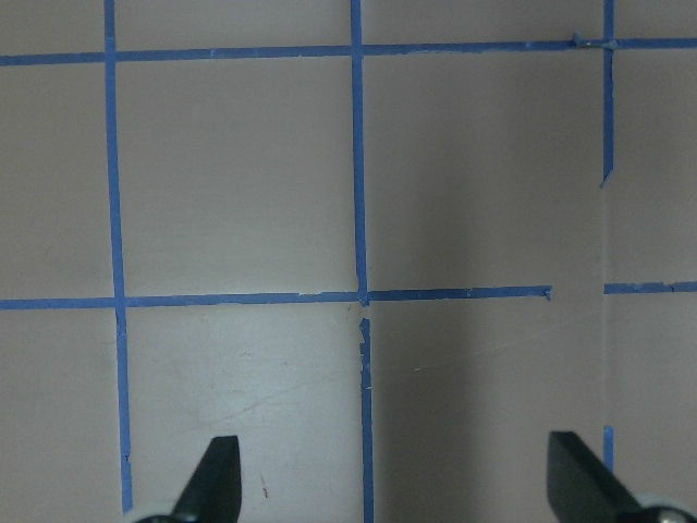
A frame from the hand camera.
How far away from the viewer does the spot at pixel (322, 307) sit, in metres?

About 0.497 metres

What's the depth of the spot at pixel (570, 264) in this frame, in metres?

About 0.495 metres

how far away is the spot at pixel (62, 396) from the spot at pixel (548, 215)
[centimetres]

About 51.1 centimetres

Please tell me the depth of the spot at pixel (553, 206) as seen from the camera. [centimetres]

About 49.3 centimetres

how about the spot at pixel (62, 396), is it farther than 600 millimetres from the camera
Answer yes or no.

No

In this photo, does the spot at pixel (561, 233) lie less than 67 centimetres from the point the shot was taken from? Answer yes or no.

Yes

